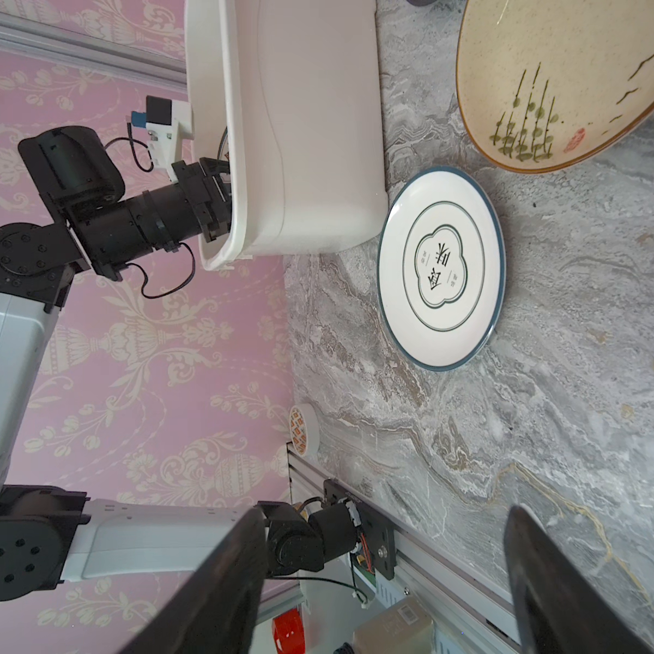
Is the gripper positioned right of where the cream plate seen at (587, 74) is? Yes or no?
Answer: No.
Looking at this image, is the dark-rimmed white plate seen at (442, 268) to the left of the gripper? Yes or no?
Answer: No.
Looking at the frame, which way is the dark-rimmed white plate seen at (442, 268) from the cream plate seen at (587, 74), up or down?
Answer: Down.
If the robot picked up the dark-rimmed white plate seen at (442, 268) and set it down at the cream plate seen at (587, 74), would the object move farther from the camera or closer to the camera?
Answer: Closer.
